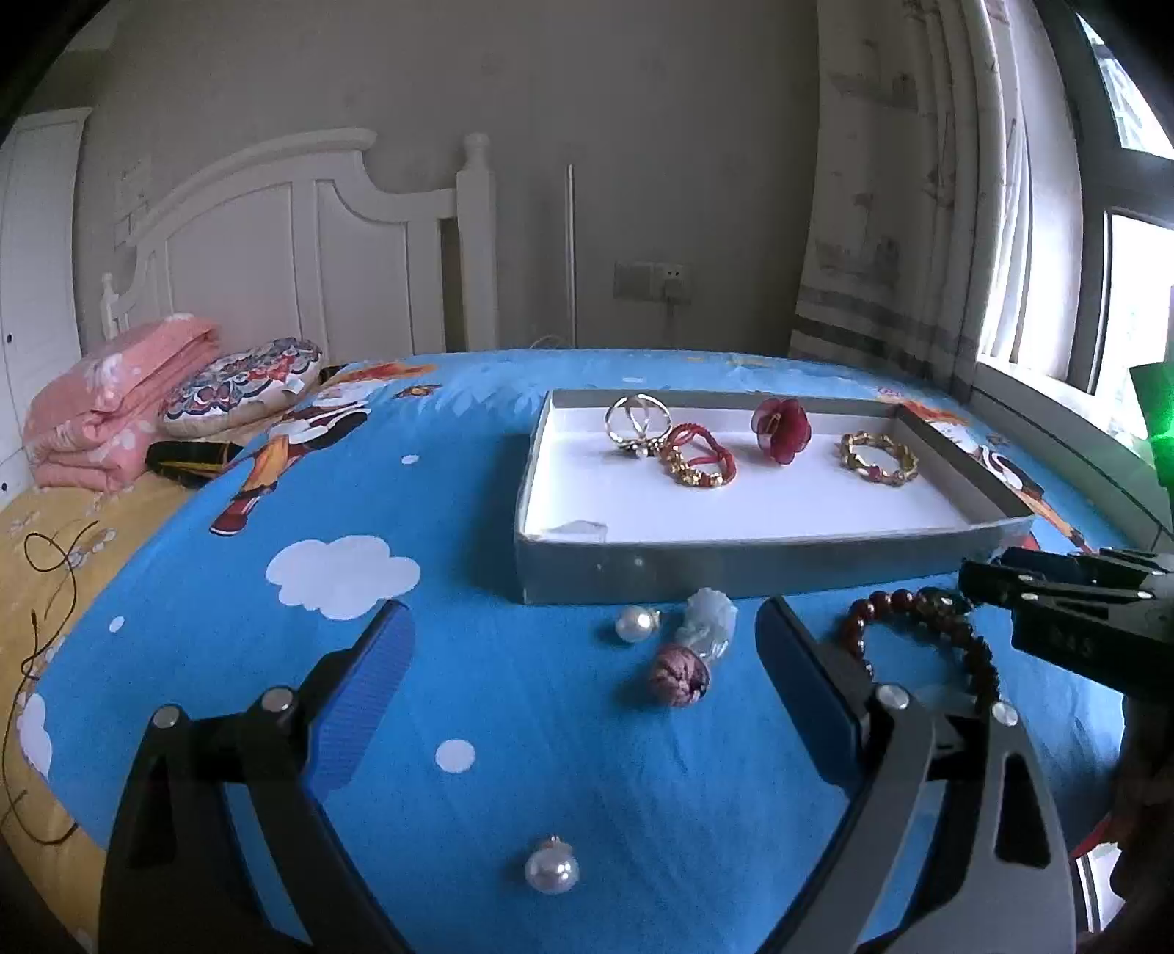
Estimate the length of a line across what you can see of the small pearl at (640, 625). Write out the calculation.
True span ≈ 1.8 cm
Edge pixels: (613, 625), (660, 625)
Span in pixels = 660 - 613 = 47 px
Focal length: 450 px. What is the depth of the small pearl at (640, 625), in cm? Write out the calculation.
Distance from the camera = focal length * true span / span in pixels = 450 * 1.8 / 47 = 17.2 cm
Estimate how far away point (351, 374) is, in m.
0.47
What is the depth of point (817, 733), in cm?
7.0
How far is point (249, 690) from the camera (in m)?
0.13
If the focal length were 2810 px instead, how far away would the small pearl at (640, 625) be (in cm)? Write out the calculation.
Distance from the camera = focal length * true span / span in pixels = 2810 * 1.8 / 47 = 107.6 cm
